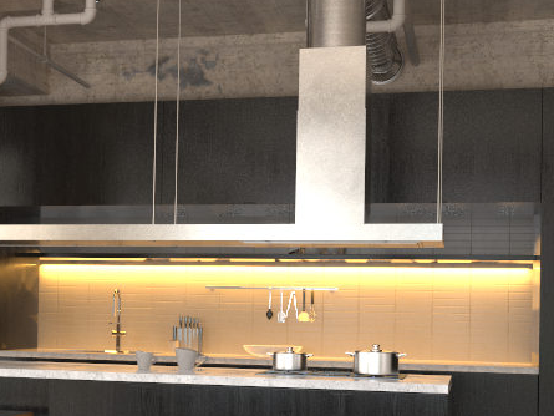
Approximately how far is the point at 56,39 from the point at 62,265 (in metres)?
2.08

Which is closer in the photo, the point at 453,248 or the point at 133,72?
the point at 453,248

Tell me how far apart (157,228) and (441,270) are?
384cm

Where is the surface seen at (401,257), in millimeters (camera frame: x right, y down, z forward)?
(1006, 407, 9163)

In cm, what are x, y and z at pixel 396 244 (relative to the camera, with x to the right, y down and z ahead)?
(66, 21, 624)

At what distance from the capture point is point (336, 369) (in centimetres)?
855

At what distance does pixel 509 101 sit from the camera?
854cm

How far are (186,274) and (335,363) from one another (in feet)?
6.24

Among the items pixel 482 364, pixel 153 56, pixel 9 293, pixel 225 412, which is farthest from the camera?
pixel 153 56

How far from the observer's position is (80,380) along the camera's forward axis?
605cm

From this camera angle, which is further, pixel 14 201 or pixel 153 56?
pixel 153 56

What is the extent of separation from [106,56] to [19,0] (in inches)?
72.8

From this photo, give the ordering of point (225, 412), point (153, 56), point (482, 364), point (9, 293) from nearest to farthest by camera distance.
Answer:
1. point (225, 412)
2. point (482, 364)
3. point (9, 293)
4. point (153, 56)

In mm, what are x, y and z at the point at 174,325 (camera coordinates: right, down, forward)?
(-913, 1054, 9832)

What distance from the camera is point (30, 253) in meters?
9.71

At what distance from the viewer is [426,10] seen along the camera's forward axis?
30.5ft

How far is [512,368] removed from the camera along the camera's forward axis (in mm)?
8364

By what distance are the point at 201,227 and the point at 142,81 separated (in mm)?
4173

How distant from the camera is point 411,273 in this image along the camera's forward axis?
9.53 meters

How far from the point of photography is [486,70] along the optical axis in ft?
31.6

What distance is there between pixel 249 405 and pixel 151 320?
4134mm

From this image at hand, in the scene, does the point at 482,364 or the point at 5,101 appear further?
the point at 5,101

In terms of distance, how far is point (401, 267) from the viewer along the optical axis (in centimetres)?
955
